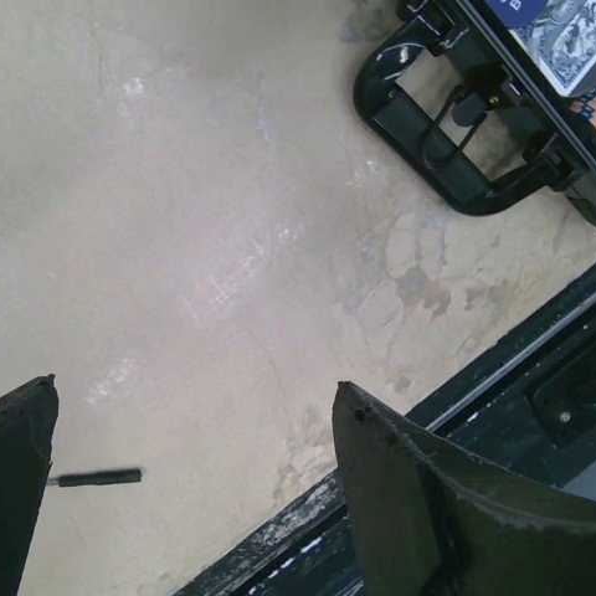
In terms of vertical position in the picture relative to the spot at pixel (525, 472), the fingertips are further up.
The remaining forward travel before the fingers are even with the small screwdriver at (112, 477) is 2.6 inches.
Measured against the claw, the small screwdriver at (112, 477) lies left.
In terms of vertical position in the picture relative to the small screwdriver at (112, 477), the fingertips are further up.
